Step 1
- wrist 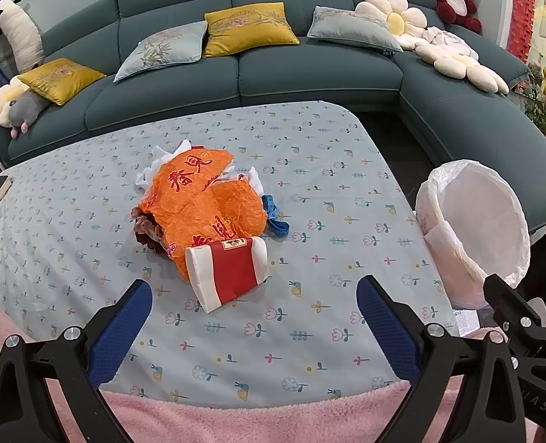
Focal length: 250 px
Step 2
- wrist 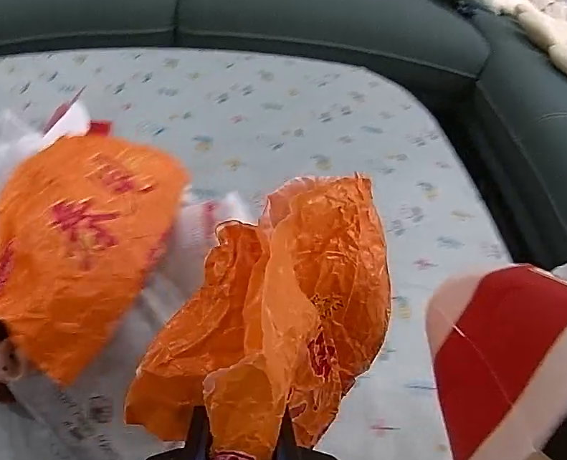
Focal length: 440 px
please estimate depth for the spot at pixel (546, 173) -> Roughly 72.9 centimetres.
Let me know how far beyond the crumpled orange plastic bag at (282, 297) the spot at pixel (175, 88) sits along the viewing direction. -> Roughly 27.4 centimetres.
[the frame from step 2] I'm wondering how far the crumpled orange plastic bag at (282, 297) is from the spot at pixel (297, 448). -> Roughly 4.3 centimetres.
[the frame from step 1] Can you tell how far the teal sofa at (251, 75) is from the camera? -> Roughly 82.9 centimetres.
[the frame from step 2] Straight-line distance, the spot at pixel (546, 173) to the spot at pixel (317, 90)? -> Roughly 54.2 centimetres.
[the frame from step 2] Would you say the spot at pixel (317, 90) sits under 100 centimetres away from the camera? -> Yes.
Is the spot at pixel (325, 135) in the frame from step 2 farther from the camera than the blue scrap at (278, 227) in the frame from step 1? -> Yes.
